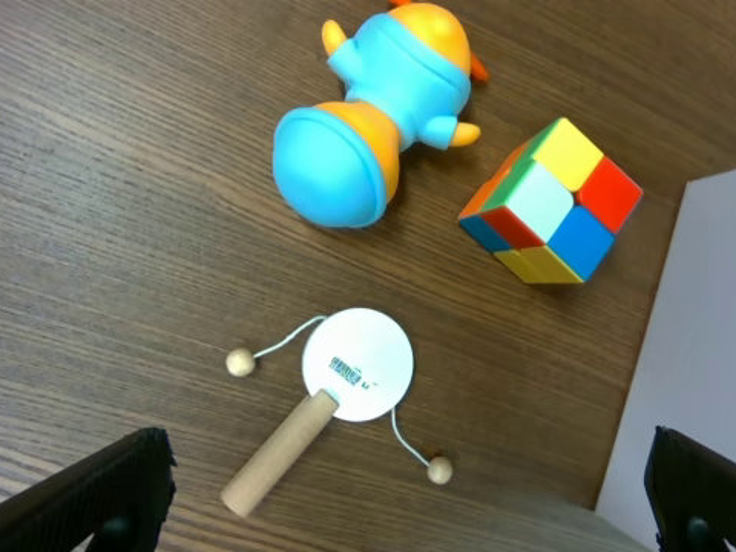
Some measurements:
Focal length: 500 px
- distance camera to the surface at (692, 425) (cm): 20.7
- which nearer the surface at (542, 454) or the surface at (384, 103): surface at (384, 103)
- the surface at (279, 446) distance from lens (cm): 20.9
- depth of the surface at (428, 287) (cm): 23.9
- viewer distance to the surface at (54, 45) (cm): 21.6
- depth to the surface at (724, 178) (cm): 24.3
- est. distance the surface at (542, 454) to the surface at (692, 425) (cm): 7.2
